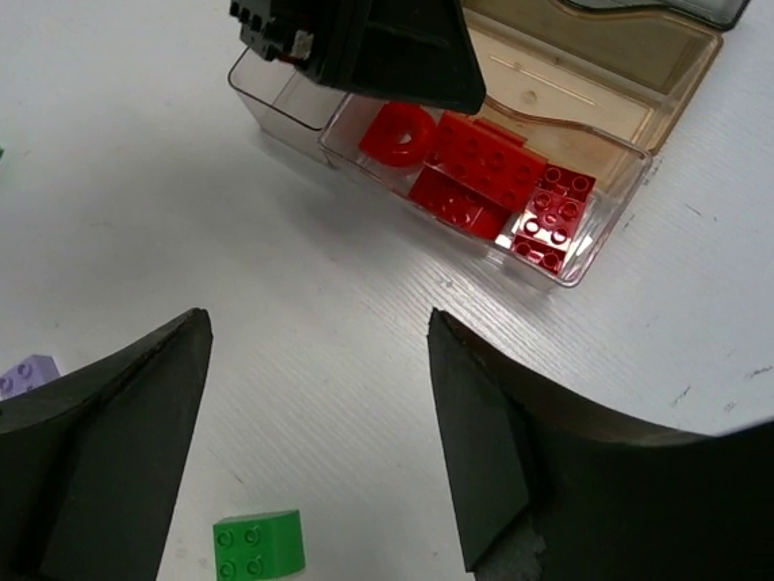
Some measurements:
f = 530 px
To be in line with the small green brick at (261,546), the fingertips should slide 1.5 inches left.
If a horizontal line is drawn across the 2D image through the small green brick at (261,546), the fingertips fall above it.
